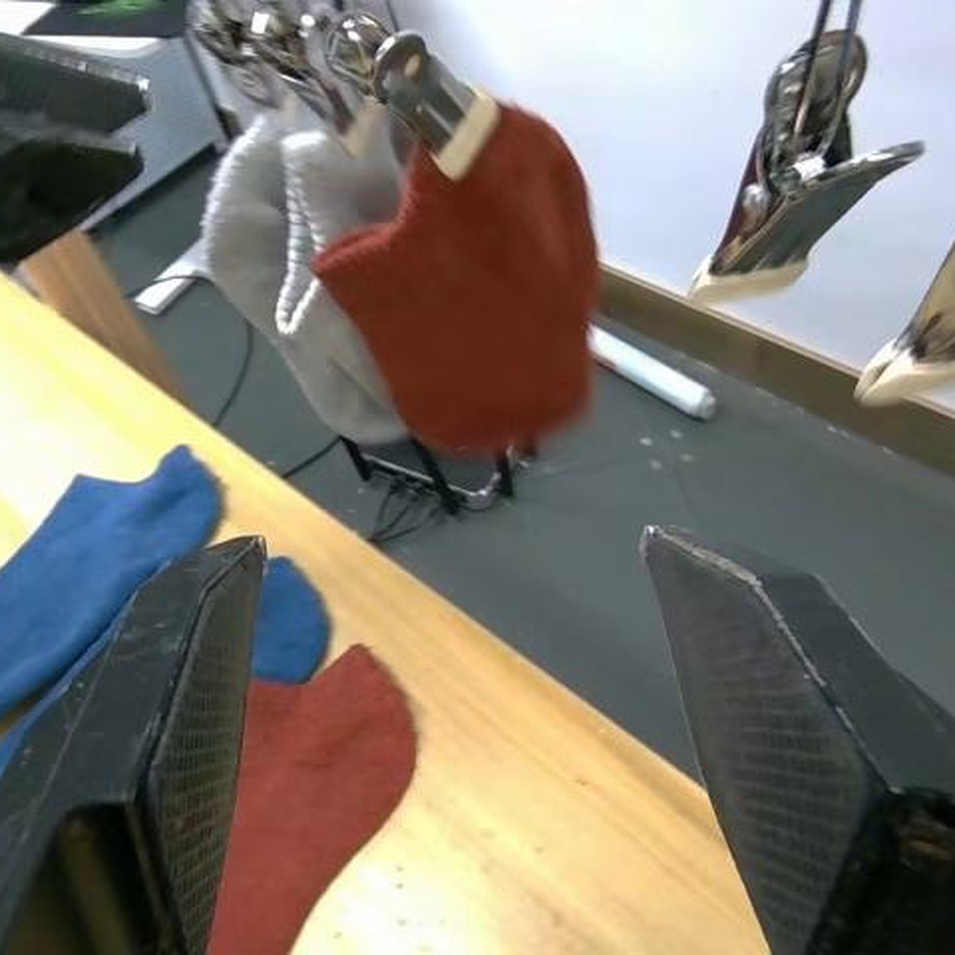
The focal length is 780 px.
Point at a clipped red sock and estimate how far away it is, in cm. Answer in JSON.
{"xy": [466, 293], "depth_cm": 24.4}
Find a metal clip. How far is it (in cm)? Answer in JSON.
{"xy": [808, 178], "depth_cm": 13.1}
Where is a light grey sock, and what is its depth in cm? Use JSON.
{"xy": [245, 213], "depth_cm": 27.2}
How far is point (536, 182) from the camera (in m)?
0.221
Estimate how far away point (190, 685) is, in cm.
7.0
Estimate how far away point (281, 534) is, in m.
0.370
